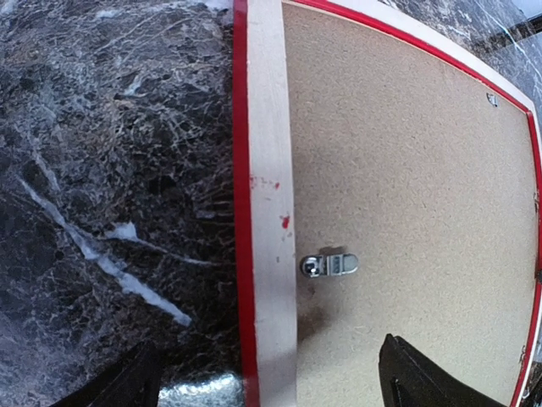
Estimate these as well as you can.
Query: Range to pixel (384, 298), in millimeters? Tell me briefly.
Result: Pixel (384, 298) is at a depth of 126 mm.
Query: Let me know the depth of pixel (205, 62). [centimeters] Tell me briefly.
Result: From the lens, pixel (205, 62) is about 10.9 cm away.
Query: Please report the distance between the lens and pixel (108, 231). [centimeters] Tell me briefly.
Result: The camera sees pixel (108, 231) at a depth of 9.4 cm.
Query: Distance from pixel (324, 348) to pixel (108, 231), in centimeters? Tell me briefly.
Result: Pixel (324, 348) lies at a distance from pixel (108, 231) of about 9.9 cm.
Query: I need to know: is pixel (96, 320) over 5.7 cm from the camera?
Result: Yes.
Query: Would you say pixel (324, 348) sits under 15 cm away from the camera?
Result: Yes.
